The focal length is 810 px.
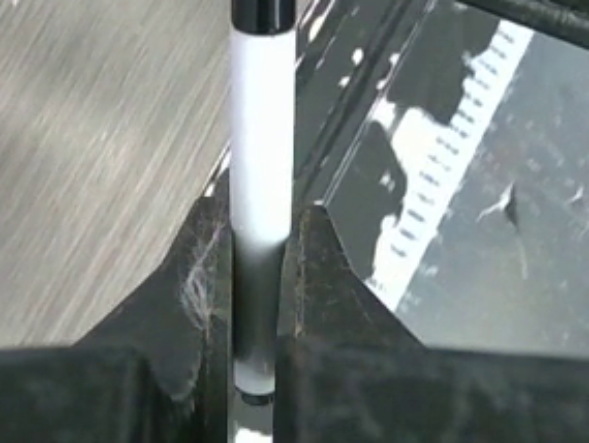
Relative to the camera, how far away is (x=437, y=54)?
0.46 metres

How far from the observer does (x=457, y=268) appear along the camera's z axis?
0.47 m

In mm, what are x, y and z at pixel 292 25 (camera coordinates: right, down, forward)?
(0, -26, 105)

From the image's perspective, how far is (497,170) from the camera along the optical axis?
18.80 inches

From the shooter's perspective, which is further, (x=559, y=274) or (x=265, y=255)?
(x=559, y=274)

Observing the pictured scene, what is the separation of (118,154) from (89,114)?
0.079 ft

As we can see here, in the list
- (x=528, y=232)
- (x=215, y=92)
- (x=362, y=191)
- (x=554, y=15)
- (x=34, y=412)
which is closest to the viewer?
(x=34, y=412)

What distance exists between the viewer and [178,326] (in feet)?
0.29

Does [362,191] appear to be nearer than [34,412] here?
No

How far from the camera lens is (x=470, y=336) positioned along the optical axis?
0.48 metres

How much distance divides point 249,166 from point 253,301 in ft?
0.08

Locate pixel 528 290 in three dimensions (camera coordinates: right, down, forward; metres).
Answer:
(0.138, 0.040, 0.493)

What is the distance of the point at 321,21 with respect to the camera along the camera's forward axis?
43.0 cm

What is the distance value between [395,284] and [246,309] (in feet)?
1.10

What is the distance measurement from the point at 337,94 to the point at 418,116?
0.05 metres

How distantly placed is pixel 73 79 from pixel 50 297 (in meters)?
0.10

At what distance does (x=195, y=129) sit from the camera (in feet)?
1.35

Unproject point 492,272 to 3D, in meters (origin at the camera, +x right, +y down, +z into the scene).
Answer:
(0.115, 0.028, 0.483)

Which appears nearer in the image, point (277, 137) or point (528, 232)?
point (277, 137)

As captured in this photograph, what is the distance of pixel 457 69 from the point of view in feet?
1.51

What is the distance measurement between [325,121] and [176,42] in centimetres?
9.1

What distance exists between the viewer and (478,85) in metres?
0.47

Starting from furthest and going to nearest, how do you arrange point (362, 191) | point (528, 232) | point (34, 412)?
1. point (528, 232)
2. point (362, 191)
3. point (34, 412)
